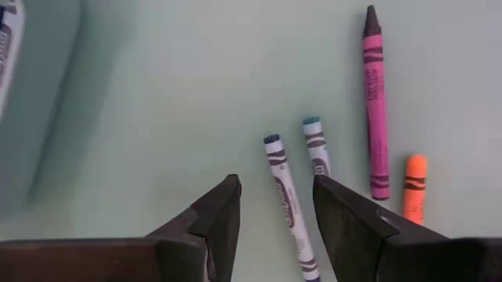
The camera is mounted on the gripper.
If every pixel's x were replaced by width minus x, which side would the orange crayon @ (413, 199) land on, right or left?
a. left
b. right
-> a. left
To put the orange crayon @ (413, 199) at the image centre by sliding the object itself, should it move left or right?
a. right
b. left
-> b. left
